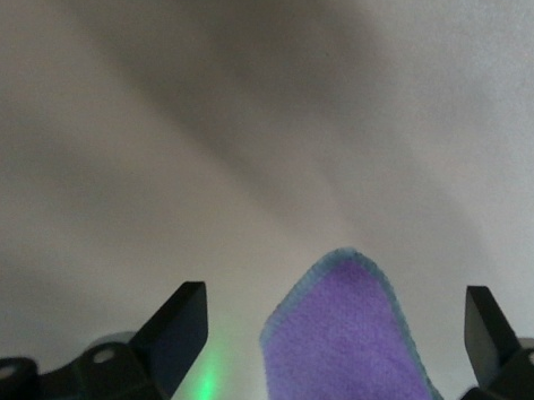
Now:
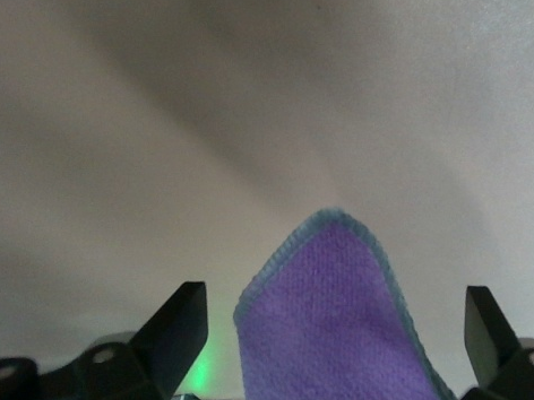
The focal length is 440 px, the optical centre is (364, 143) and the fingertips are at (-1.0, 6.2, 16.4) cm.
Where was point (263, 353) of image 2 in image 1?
[286, 372]
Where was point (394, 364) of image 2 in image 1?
[399, 382]
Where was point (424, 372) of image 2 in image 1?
[426, 389]
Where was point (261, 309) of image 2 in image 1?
[285, 333]
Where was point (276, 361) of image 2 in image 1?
[298, 379]
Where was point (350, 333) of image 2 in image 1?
[361, 355]
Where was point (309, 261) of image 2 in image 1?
[326, 292]
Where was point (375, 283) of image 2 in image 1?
[383, 311]
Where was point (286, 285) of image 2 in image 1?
[306, 313]
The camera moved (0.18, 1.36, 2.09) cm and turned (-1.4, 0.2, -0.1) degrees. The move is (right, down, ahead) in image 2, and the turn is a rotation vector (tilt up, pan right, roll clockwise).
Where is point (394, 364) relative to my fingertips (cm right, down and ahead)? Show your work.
Match in image 1: (399, 382)
Lens distortion: small
With the camera's turn undone = (399, 382) rotated by (1.4, -0.2, 0.1) degrees = (397, 368)
Shift in y = 368 − 364 = 4 px, too small to triangulate
Depth by eye ≈ 14.5 cm
Right of the camera = (x − centre x) × depth ÷ focal length = (394 − 364) × 14.5 ÷ 440 = 1.0 cm
Down from the camera = (y − centre y) × depth ÷ focal length = (364 − 143) × 14.5 ÷ 440 = 7.3 cm
Offset = (right, down, depth) − fingertips = (1.0, 7.3, 14.5) − (-1.0, 6.2, 16.4) = (2.0, 1.1, -1.9) cm
Is that point where the fingertips would close? maybe
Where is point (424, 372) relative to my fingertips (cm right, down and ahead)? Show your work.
Match in image 1: (426, 389)
Lens distortion: small
With the camera's turn undone = (426, 389) rotated by (1.4, -0.2, 0.1) degrees = (423, 375)
Shift in y = 375 − 372 = 3 px, too small to triangulate
Depth by eye ≈ 14.8 cm
Right of the camera = (x − centre x) × depth ÷ focal length = (424 − 364) × 14.8 ÷ 440 = 2.0 cm
Down from the camera = (y − centre y) × depth ÷ focal length = (372 − 143) × 14.8 ÷ 440 = 7.7 cm
Offset = (right, down, depth) − fingertips = (2.0, 7.7, 14.8) − (-1.0, 6.2, 16.4) = (3.0, 1.5, -1.6) cm
Is that point where the fingertips would close? maybe
